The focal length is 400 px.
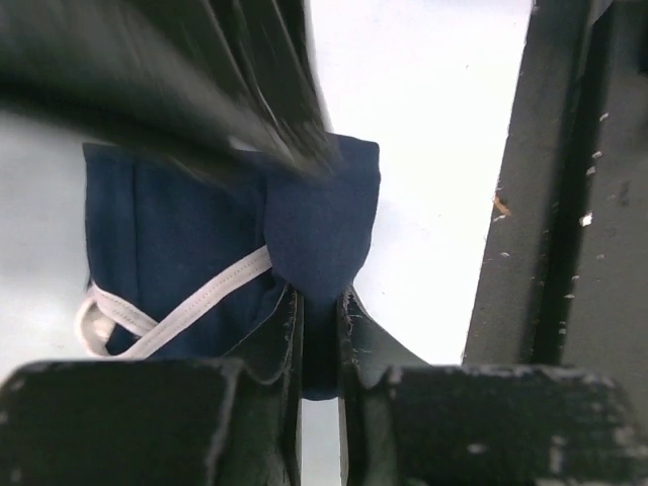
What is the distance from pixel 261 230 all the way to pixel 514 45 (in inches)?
5.36

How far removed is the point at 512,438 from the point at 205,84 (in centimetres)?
8.2

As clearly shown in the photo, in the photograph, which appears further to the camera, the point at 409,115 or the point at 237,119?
the point at 409,115

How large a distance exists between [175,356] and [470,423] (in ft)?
0.46

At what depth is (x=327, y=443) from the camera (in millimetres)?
158

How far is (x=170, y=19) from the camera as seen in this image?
0.248 ft

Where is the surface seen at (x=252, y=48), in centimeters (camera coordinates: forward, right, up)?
(9.1, -1.7, 4.6)

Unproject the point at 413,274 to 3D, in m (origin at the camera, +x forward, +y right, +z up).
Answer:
(0.163, 0.036, -0.012)

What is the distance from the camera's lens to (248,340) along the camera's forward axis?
9.3 centimetres

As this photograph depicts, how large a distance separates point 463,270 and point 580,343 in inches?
2.09

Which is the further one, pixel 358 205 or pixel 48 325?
pixel 48 325

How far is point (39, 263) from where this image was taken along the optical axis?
173 millimetres

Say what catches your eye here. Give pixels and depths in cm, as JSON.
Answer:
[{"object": "underwear", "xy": [172, 243], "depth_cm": 15.7}]

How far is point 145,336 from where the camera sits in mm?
149

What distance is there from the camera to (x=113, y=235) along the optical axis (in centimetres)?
15.5

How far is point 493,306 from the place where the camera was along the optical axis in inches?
6.89

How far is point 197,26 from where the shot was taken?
0.264 ft
